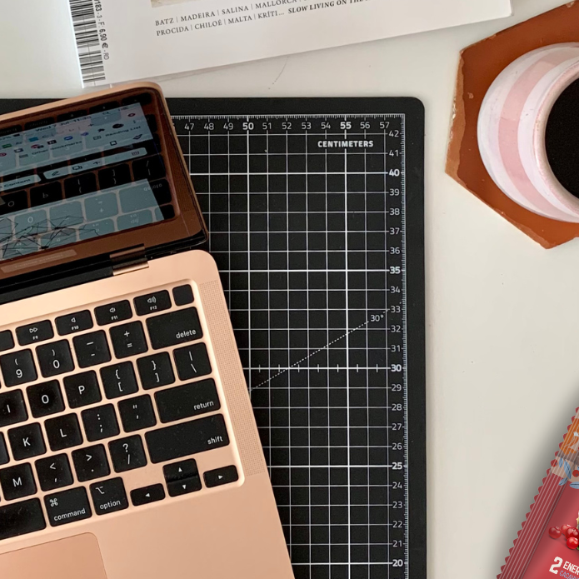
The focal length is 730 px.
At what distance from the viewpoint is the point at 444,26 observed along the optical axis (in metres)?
0.58

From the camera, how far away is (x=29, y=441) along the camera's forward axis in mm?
535

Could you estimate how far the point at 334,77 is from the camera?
599 mm

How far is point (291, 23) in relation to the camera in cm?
58

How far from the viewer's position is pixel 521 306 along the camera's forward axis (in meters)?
0.61

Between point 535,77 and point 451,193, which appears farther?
point 451,193

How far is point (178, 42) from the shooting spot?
1.90 ft

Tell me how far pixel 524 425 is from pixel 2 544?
1.38 ft

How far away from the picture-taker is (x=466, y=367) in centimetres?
61

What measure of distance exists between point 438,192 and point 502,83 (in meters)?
0.10

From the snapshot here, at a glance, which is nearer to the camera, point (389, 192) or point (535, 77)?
point (535, 77)

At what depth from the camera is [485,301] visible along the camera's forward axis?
609mm

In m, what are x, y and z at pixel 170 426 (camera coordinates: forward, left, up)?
(0.54, 0.09, -0.10)

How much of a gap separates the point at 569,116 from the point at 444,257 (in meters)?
0.15

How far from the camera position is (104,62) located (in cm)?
58

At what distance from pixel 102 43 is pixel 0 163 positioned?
0.14 m

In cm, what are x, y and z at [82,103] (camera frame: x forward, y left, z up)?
(49, 14, 13)

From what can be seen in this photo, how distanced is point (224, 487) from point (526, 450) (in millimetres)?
257

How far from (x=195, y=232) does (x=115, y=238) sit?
0.06 meters

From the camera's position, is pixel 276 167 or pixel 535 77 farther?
pixel 276 167

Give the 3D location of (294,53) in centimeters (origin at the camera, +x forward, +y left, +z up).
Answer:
(59, 0, 19)
